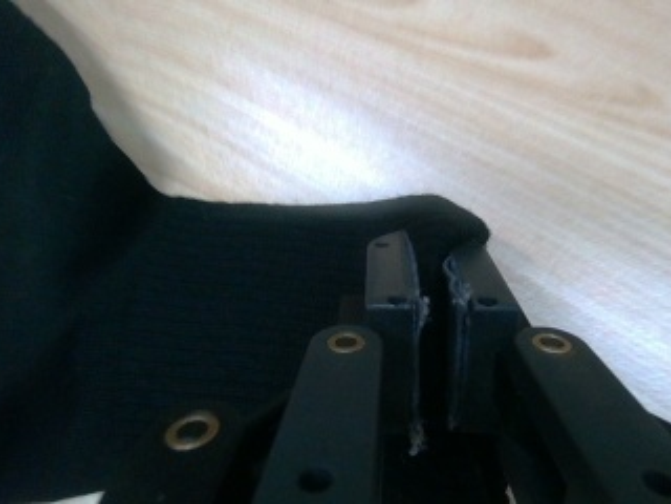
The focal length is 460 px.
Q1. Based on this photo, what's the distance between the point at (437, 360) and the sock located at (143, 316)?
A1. Roughly 2.5 inches

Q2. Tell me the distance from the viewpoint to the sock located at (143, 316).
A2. Roughly 4.1 inches

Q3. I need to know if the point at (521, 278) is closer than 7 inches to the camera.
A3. Yes

